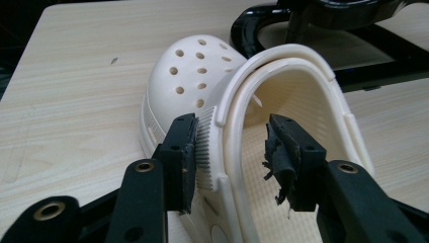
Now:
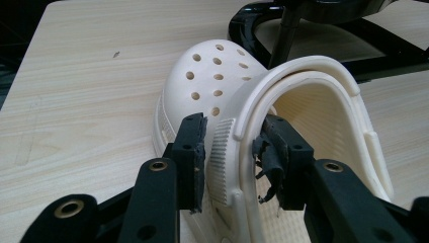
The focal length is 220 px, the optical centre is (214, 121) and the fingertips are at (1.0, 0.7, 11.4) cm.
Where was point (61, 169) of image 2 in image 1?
[52, 187]
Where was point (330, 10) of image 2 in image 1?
[339, 16]
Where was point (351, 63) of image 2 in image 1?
[359, 68]
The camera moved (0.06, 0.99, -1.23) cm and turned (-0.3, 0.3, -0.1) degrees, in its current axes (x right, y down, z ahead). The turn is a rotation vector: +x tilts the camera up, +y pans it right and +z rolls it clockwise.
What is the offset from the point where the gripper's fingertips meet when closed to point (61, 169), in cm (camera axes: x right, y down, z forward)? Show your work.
Same point in image 1: (52, 187)
Lens distortion: small
Corrected for the turn = (52, 187) rotated by (0.3, -0.3, 0.1) degrees = (50, 186)
Shift in y = 186 - 169 = 17 px
Pixels from centre = 186 - 121 = 65 px
Depth = (focal length × move down - pixels from centre × move ahead) / shift = (220 × 0.99 - 65 × (-1.23)) / 17 = (217.8 - (-79.95)) / 17 = 297.75 / 17 = 17.5 cm
Right of the camera = (x - centre x) × depth / focal length = (61 - 214) × 17.5 / 220 = -12.2 cm
Down from the camera = (y - centre y) × depth / focal length = (169 - 121) × 17.5 / 220 = 3.8 cm
From the fingertips = (right, down, depth) - fingertips = (-12.2, 3.8, 17.5) - (1.0, 0.7, 11.4) = (-13.2, 3.1, 6.1) cm
Would the fingertips close on that exact spot? no
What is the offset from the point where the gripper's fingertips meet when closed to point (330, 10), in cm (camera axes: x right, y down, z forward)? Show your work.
Same point in image 1: (339, 16)
Lens distortion: small
Corrected for the turn = (339, 16) rotated by (0.3, -0.3, 0.1) degrees = (338, 15)
Shift in x = 338 - 330 = 8 px, too small to triangulate
Depth ≈ 17.6 cm
Right of the camera = (x - centre x) × depth / focal length = (330 - 214) × 17.6 / 220 = 9.3 cm
Down from the camera = (y - centre y) × depth / focal length = (10 - 121) × 17.6 / 220 = -8.9 cm
From the fingertips = (right, down, depth) - fingertips = (9.3, -8.9, 17.6) - (1.0, 0.7, 11.4) = (8.3, -9.6, 6.2) cm
Would the fingertips close on that exact spot? no
